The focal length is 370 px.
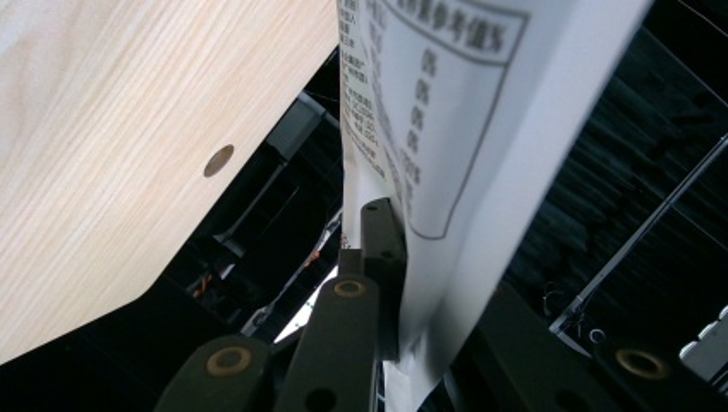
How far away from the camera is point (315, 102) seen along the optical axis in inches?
63.64

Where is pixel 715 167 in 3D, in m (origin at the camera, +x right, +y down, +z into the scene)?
(1.402, -0.153, 1.477)

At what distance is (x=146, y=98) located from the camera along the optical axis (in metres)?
0.262

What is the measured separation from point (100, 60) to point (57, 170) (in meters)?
0.081

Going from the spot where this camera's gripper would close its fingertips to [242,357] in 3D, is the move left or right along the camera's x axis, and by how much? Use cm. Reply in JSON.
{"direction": "left", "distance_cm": 2.7}

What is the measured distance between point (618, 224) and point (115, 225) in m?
1.789

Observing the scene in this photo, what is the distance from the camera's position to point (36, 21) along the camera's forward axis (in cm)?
16.7

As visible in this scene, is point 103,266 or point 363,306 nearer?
point 363,306

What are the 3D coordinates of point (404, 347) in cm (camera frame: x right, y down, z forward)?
(0.9, 3.2, 8.3)

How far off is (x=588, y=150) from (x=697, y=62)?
48.1cm

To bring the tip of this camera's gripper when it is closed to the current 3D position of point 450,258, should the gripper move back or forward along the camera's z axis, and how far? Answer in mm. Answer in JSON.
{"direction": "back", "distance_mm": 49}

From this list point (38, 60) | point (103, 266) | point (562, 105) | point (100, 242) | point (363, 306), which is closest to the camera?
point (562, 105)

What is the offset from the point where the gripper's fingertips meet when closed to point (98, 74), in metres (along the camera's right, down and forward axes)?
(-0.161, -0.082, 0.101)

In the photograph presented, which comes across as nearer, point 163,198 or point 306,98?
point 163,198

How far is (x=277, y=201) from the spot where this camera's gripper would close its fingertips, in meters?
1.287

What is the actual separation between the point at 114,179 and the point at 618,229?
180.8cm

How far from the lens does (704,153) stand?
1.477 metres

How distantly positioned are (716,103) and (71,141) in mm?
2009

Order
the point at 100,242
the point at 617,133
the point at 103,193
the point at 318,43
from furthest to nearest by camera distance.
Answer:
the point at 617,133, the point at 318,43, the point at 100,242, the point at 103,193

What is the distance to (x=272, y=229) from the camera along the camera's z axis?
127.4 cm

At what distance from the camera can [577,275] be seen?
161.9 centimetres

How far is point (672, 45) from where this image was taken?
4.627ft

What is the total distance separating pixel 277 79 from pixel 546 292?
5.273 ft

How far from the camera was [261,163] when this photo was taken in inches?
49.57

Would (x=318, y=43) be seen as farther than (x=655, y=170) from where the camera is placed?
No

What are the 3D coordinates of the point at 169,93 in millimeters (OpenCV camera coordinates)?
(-146, -84, 278)

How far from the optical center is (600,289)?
1598 mm
